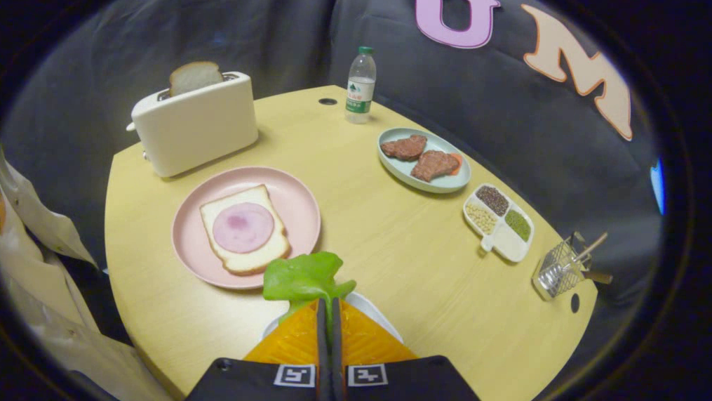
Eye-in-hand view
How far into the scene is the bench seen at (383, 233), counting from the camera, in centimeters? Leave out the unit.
32.5
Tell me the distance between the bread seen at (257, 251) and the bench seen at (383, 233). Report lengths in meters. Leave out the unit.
0.175
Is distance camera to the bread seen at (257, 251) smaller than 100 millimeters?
No.
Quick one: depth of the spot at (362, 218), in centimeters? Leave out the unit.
33.8
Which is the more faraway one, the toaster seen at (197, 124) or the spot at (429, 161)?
spot at (429, 161)
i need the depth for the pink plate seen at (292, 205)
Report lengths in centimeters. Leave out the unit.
30.8
